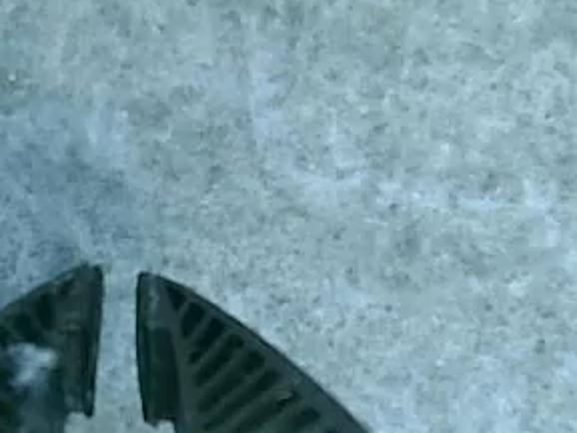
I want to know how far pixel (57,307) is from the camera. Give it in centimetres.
Depth: 11.2 centimetres.

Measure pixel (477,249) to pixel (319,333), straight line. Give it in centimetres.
Roughly 2.8 centimetres.

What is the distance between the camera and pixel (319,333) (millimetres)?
140 millimetres or so.

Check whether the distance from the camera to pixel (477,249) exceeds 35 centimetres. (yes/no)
no

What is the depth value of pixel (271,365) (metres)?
Depth: 0.106 metres.

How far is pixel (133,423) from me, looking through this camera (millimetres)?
Around 130 millimetres.

